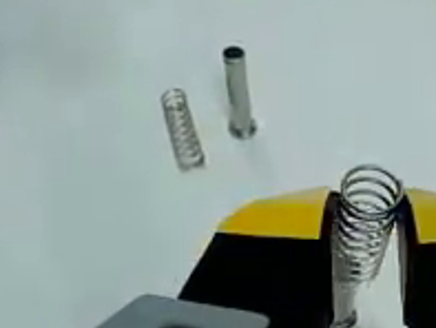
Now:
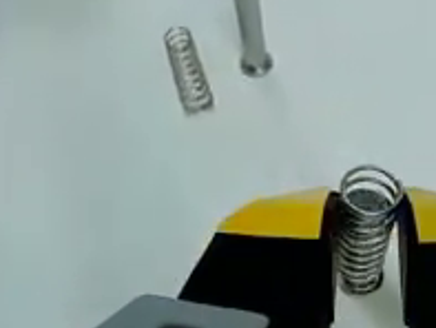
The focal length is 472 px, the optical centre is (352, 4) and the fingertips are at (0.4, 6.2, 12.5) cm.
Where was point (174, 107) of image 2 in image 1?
[168, 162]
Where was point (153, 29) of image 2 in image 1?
[151, 89]
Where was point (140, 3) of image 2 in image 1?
[139, 57]
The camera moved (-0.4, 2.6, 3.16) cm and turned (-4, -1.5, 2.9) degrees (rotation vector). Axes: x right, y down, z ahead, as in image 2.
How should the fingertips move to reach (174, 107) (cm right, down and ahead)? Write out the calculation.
In image 1: (168, 162)
Lens distortion: too large to triangulate
Estimated depth ≈ 21.0 cm
Right of the camera ≈ -8.5 cm
Down from the camera ≈ 4.9 cm
Offset = (right, down, depth) - fingertips = (-8.5, 4.9, 21.0) - (0.4, 6.2, 12.5) = (-8.9, -1.3, 8.5) cm
Is that point where the fingertips would close? no
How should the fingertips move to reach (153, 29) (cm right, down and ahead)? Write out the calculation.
In image 1: (151, 89)
Lens distortion: too large to triangulate
Estimated depth ≈ 26.0 cm
Right of the camera ≈ -11.7 cm
Down from the camera ≈ 1.5 cm
Offset = (right, down, depth) - fingertips = (-11.7, 1.5, 26.0) - (0.4, 6.2, 12.5) = (-12.1, -4.7, 13.5) cm
Is that point where the fingertips would close? no
